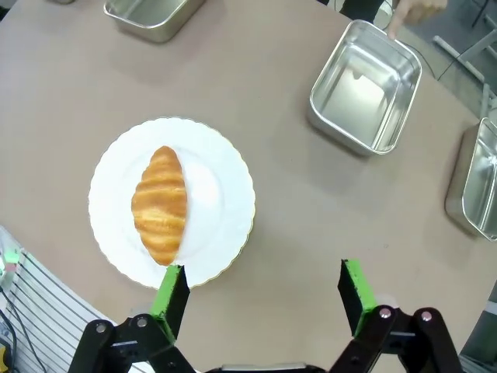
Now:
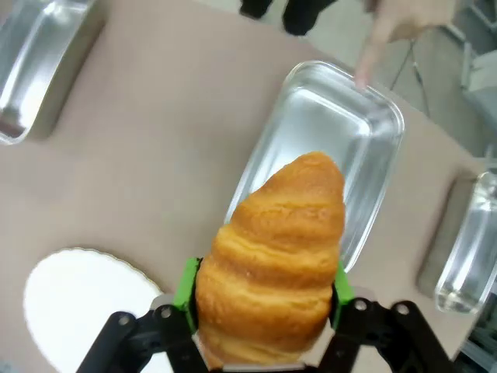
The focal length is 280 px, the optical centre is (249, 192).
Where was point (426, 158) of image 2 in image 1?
[441, 108]
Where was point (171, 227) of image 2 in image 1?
[255, 116]
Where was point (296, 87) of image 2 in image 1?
[348, 43]
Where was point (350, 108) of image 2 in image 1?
[384, 61]
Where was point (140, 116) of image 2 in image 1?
[242, 43]
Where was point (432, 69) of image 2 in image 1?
hidden
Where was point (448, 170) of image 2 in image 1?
[459, 122]
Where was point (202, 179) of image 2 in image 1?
[283, 88]
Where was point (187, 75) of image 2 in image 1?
[277, 26]
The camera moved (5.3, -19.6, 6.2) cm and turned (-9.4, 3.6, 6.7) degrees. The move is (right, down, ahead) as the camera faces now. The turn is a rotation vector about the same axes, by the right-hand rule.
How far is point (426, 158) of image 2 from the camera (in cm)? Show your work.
Same point in image 1: (441, 108)
Lens distortion: too large to triangulate
Depth by eye ≈ 30.9 cm
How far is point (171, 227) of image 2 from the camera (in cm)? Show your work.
Same point in image 1: (255, 116)
Lens distortion: small
Without the rotation = (255, 116) rotated by (9.4, -3.6, -6.7) degrees = (225, 65)
Shift in y = 65 − 227 = -162 px
Pixels from centre = 65 − 192 = -127 px
Depth = (focal length × move down − pixels from centre × move ahead) ÷ shift = (280 × (-19.6) − (-127) × 6.2) ÷ (-162) = (-5488 − (-787.4)) ÷ (-162) = -4700.6 ÷ (-162) = 29.0 cm
